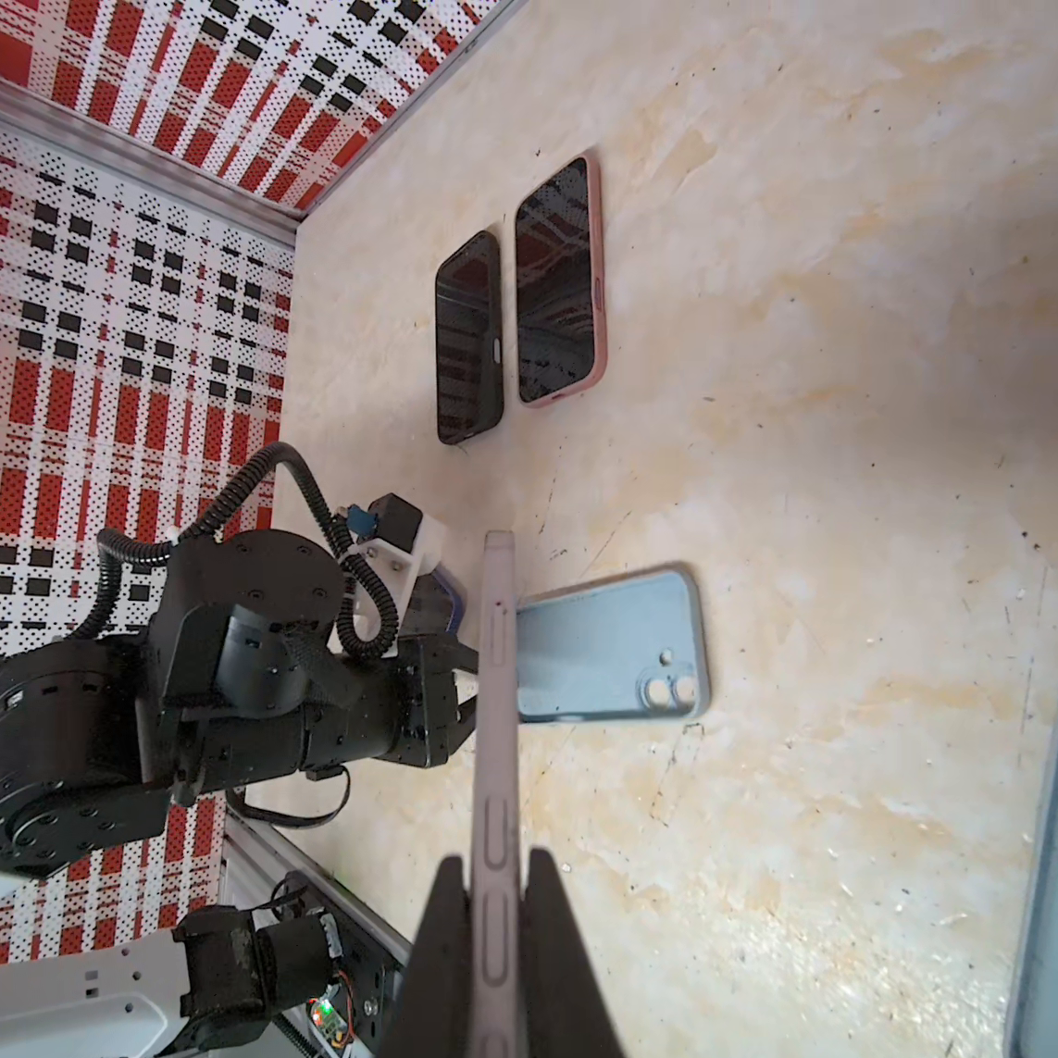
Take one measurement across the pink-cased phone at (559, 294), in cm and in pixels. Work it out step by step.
Actual size: about 15.1 cm
Edge pixels: (555, 173), (563, 397)
Apparent size = sqrt((563 - 555)^2 + (397 - 173)^2) = 224 px
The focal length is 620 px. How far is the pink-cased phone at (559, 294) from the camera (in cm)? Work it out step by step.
Depth = focal length * actual size / apparent size = 620 * 15.1 / 224 = 41.8 cm
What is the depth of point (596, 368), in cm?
39.0
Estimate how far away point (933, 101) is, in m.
0.267
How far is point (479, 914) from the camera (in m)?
0.079
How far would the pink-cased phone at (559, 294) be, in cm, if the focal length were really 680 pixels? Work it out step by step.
Depth = focal length * actual size / apparent size = 680 * 15.1 / 224 = 45.8 cm
